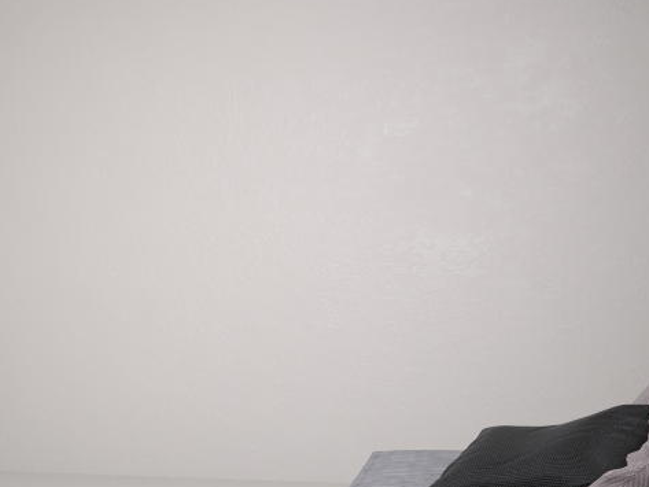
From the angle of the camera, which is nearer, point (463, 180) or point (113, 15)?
point (463, 180)

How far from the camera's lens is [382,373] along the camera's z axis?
6460mm

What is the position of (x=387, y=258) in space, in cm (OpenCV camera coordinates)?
(33, 8, 649)

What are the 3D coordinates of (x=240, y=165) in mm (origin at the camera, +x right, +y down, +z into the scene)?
(-465, -432, 6712)

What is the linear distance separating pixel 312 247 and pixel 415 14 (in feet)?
4.48

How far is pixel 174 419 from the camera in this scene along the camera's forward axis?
6699mm

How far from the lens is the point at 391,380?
645 cm

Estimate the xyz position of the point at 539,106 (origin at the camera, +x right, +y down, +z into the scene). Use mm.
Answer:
(1113, -711, 6373)

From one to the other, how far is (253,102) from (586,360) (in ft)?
7.41

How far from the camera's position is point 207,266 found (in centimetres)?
671

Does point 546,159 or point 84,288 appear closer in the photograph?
point 546,159

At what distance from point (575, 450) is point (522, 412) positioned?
3997mm

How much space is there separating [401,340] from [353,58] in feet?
5.08

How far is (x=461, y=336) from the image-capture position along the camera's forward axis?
638cm

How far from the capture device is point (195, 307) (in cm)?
671

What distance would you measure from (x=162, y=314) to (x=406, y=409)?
146 centimetres

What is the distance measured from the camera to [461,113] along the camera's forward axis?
6.46 metres

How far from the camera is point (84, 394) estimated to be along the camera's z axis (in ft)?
22.4

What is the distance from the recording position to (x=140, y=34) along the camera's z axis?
271 inches

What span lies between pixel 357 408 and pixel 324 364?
11.5 inches
